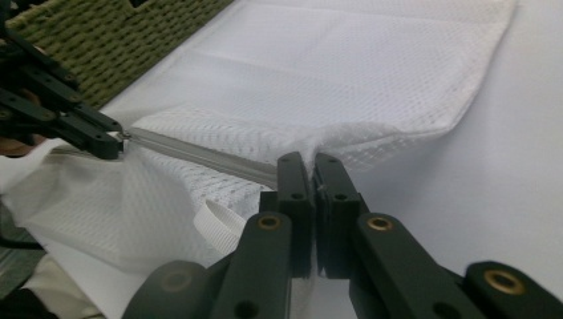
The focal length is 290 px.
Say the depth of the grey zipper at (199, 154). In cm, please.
17.2
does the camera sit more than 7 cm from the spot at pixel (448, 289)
no
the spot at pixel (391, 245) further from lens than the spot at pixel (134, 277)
no
